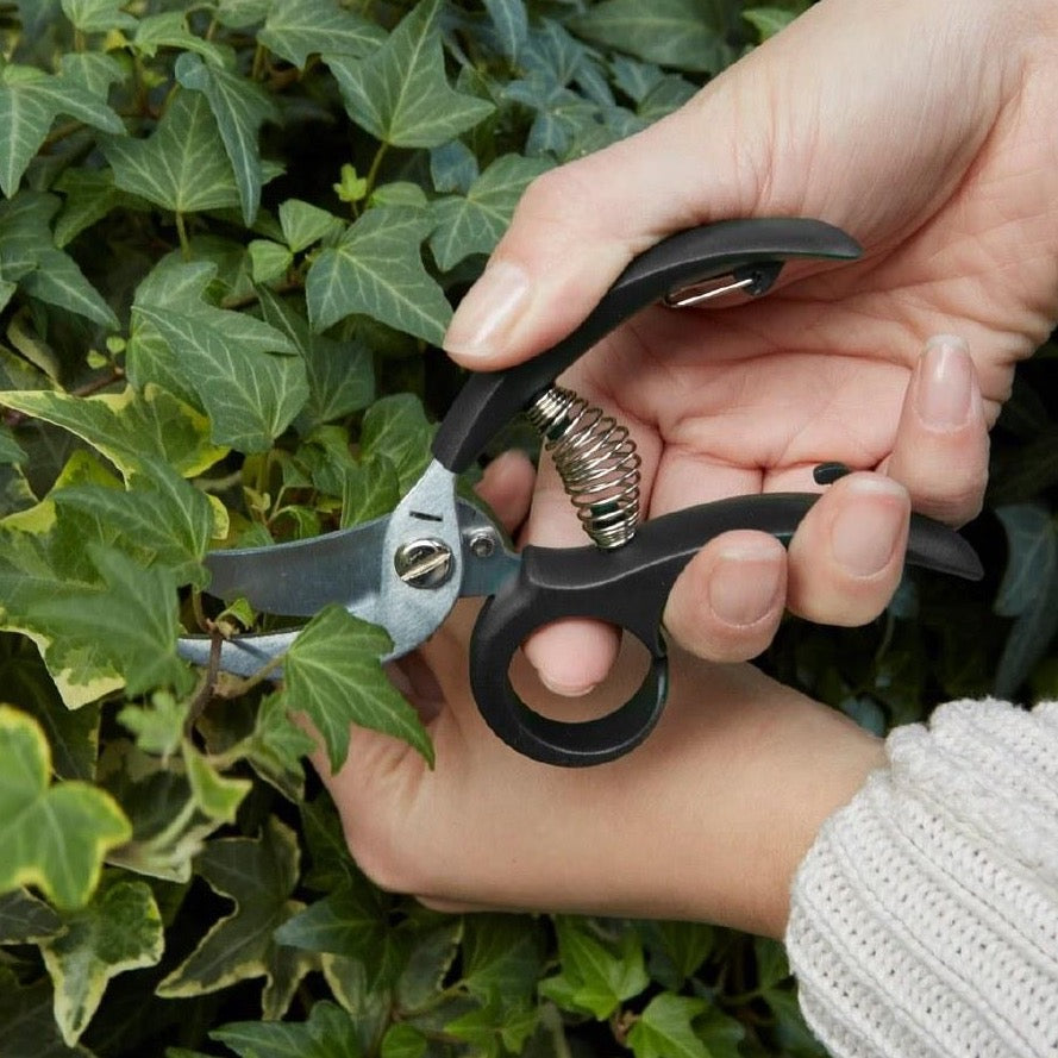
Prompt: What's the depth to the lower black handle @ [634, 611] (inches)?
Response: 14.3 in

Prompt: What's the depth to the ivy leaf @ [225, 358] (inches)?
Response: 14.0 in

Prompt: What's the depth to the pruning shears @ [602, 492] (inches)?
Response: 14.1 in

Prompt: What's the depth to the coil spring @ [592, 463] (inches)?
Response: 14.1 in

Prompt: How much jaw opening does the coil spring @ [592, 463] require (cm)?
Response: 1.5 cm

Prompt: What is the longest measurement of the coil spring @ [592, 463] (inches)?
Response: 1.2 in

